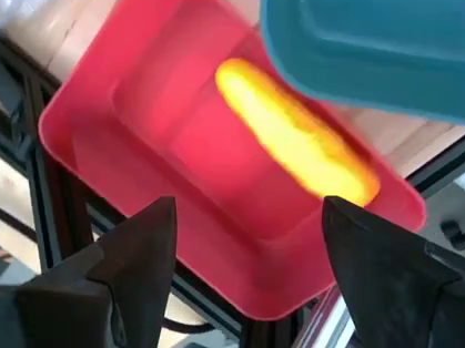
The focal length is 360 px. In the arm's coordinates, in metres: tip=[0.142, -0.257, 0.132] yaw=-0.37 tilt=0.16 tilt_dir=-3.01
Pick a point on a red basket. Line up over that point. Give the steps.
Red basket: pixel (135, 160)
Spot straight below the gripper: (260, 109)
Gap right in the picture ≈ -0.089 m
Gap up in the picture ≈ -0.051 m
Picture right, in the arm's axes = (cos(yaw), sin(yaw)) = (cos(-0.37), sin(-0.37)) = (0.932, -0.362)
Picture up, in the arm's axes = (-sin(yaw), cos(yaw)) = (0.362, 0.932)
Move = gap right × picture right + gap up × picture up = -0.089 × (0.932, -0.362) + (-0.051) × (0.362, 0.932) = (-0.101, -0.015) m
Target = tip + move = (0.142, -0.257) + (-0.101, -0.015) = (0.041, -0.272) m
Length of the move = √((-0.101)² + (-0.015)²) = 0.102 m
Lined up before moving (within 0.02 m)? 0.102 ≥ 0.02, so no
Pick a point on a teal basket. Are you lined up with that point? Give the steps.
Teal basket: pixel (435, 26)
Spot straight below the gripper: (260, 109)
Gap right in the picture ≈ 0.098 m
Gap up in the picture ≈ 0.044 m
Picture right, in the arm's axes = (cos(yaw), sin(yaw)) = (cos(-0.37), sin(-0.37)) = (0.932, -0.362)
Picture up, in the arm's axes = (-sin(yaw), cos(yaw)) = (0.362, 0.932)
Move = gap right × picture right + gap up × picture up = 0.098 × (0.932, -0.362) + 0.044 × (0.362, 0.932) = (0.107, 0.006) m
Target = tip + move = (0.142, -0.257) + (0.107, 0.006) = (0.249, -0.251) m
Length of the move = √(0.107² + 0.006²) = 0.107 m
Lined up (within 0.02 m)? 0.107 ≥ 0.02, so no
